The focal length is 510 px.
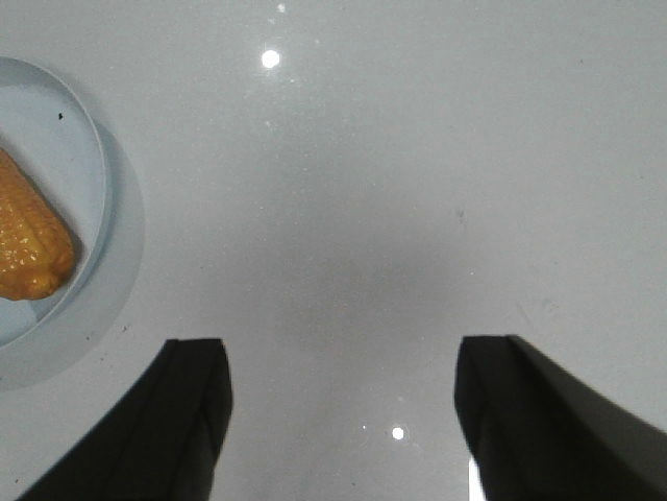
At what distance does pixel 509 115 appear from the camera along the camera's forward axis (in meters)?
0.28

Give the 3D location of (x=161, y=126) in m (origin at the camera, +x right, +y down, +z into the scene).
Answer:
(-0.103, -0.068, 0.314)

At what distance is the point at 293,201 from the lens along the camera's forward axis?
29.5cm

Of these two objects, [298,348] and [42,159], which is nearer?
[298,348]

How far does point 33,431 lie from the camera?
0.30 meters

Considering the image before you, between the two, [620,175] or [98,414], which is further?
[98,414]

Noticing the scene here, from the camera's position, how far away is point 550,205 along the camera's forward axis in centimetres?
27.4

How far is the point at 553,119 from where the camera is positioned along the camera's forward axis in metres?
0.28

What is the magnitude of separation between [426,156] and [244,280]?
4.90 inches

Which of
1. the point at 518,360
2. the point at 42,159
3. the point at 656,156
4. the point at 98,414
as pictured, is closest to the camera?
the point at 518,360

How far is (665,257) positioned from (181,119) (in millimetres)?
277

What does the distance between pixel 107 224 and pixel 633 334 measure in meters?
0.29

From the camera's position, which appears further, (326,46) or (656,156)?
(326,46)

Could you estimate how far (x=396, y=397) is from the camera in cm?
27.1

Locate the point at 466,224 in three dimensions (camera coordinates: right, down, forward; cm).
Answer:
(7.4, -0.7, 27.9)

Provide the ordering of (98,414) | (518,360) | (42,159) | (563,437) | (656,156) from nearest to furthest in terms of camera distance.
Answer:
(563,437) < (518,360) < (656,156) < (98,414) < (42,159)

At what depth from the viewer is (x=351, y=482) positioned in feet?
0.88

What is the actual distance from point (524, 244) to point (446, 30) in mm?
130

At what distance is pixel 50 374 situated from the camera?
0.30 metres

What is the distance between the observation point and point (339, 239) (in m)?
0.29

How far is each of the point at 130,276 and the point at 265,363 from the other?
0.10m

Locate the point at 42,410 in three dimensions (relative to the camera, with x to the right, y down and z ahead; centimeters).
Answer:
(-16.5, 9.9, 29.8)

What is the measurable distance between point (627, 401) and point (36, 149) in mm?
363
